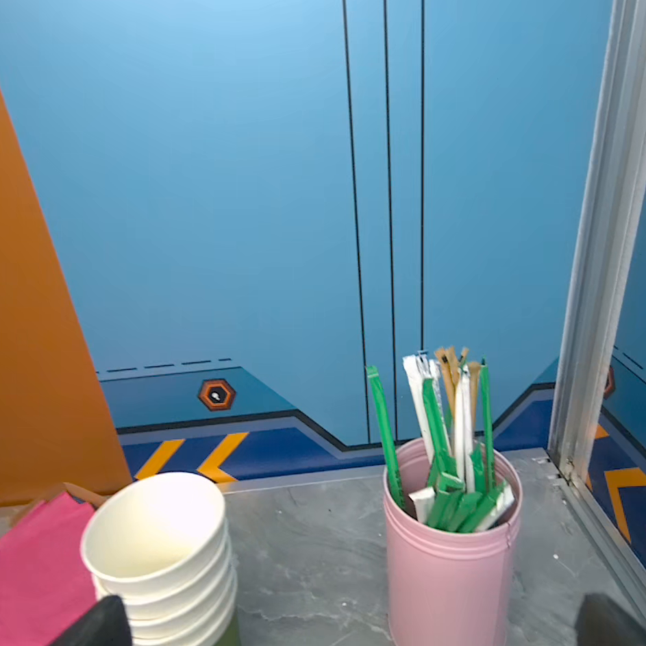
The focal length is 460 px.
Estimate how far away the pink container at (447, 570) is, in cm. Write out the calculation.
True size ≈ 9.4 cm
Edges: (387, 572), (512, 566)
Size in pixels = √((512 − 387)² + (572 − 566)²) = 125 px
Distance from the camera = focal length × true size / size in pixels = 460 × 9.4 / 125 = 34.6 cm
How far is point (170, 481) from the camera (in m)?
0.337
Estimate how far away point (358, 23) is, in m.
0.427
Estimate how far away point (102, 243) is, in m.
0.491
